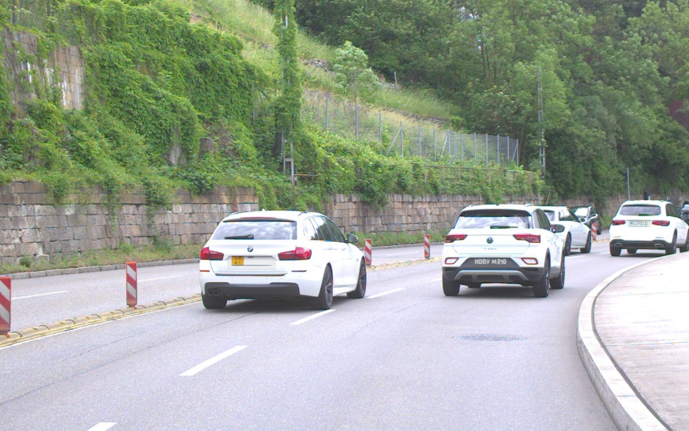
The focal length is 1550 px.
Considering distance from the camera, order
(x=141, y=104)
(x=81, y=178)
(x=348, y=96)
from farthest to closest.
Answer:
(x=348, y=96) → (x=141, y=104) → (x=81, y=178)

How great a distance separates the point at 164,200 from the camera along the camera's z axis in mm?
41861

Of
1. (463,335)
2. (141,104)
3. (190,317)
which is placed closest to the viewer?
(463,335)

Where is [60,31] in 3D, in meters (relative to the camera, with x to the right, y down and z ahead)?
(-7.43, -4.76, 40.58)

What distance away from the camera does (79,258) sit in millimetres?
36282

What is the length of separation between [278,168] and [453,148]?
24.8 meters

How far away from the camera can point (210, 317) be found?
21.2m

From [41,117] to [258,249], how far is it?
17.7 metres

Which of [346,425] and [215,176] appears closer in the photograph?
[346,425]

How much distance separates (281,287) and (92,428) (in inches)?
422

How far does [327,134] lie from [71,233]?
64.5ft

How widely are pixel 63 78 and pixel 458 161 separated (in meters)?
31.0

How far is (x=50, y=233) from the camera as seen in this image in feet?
117

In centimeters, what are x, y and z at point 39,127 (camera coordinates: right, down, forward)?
(-740, -213, 3764)

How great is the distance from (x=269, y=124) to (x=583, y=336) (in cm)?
3656

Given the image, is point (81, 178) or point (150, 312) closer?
point (150, 312)

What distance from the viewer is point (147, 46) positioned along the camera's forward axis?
4498 centimetres

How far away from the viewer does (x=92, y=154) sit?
39688mm

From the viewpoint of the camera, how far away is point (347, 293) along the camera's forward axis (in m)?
23.4

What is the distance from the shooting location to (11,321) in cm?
2043

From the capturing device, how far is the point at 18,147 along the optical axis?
37463 millimetres

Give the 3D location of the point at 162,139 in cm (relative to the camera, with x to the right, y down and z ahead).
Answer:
(-516, -214, 4402)

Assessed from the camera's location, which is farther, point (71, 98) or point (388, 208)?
point (388, 208)
